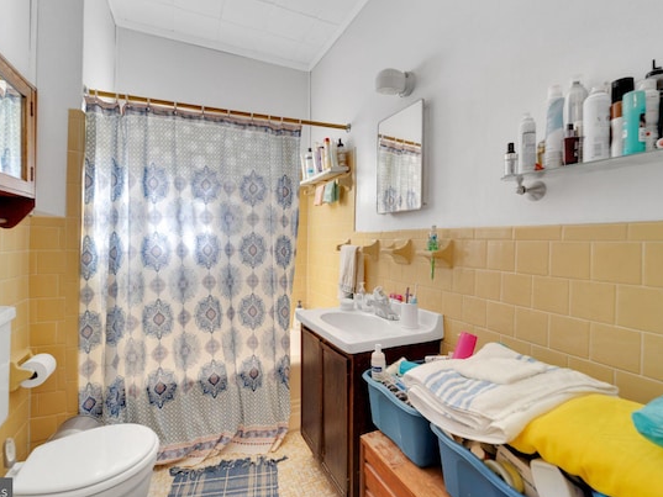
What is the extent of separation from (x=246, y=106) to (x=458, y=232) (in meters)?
2.29

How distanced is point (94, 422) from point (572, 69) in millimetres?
2617

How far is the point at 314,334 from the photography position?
171cm

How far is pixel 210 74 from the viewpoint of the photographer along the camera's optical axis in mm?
2734

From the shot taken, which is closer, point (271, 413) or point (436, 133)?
point (436, 133)

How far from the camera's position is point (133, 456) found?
1.22 meters

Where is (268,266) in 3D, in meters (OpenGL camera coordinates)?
(-0.41, -0.12, -2.07)

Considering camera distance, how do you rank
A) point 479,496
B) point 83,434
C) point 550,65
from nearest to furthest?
point 479,496
point 550,65
point 83,434

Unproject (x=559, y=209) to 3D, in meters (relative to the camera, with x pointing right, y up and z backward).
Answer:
(0.77, 0.13, -1.11)

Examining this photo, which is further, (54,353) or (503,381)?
(54,353)

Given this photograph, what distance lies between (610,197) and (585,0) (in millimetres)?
636

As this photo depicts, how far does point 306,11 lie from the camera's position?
90.4 inches

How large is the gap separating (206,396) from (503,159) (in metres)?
2.02

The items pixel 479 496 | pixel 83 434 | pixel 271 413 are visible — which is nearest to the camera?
pixel 479 496

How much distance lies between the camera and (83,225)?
5.56 feet

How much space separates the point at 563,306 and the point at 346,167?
5.22 ft

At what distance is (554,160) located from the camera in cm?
102

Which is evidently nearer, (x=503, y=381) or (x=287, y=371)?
(x=503, y=381)

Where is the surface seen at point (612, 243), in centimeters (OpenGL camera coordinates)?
(83, 2, -98)

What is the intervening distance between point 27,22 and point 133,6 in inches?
39.1

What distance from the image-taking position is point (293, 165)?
2090mm

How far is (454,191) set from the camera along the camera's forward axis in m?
1.51

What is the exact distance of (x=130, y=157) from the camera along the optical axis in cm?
177
